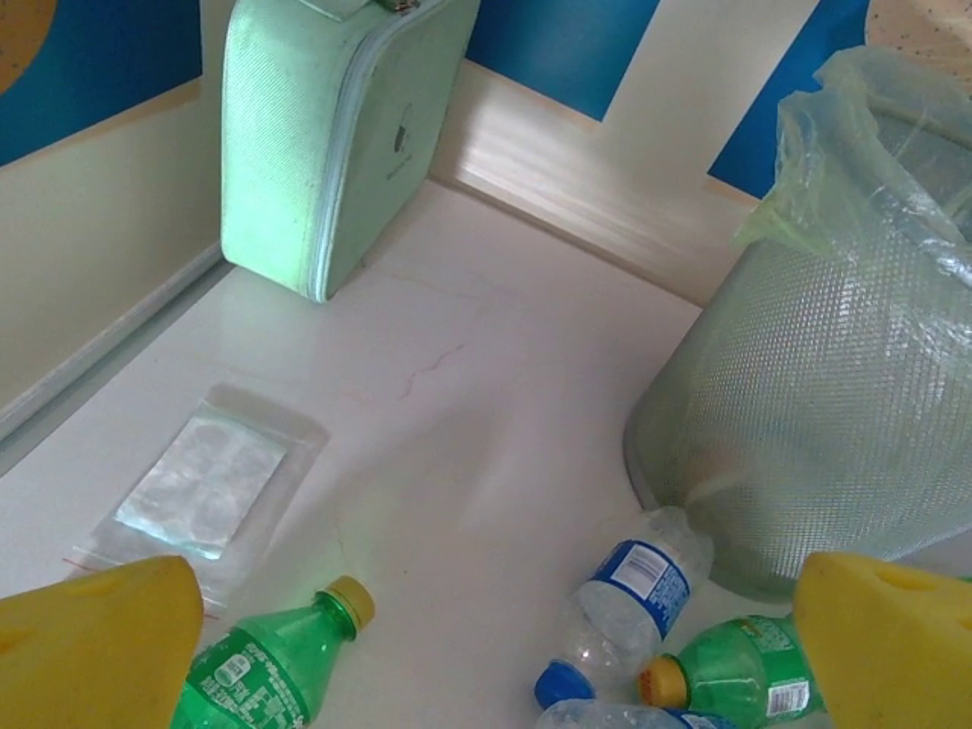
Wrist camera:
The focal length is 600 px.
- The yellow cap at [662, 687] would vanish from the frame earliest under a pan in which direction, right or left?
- Left.
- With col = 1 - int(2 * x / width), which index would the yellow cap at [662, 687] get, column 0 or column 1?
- Column 0.
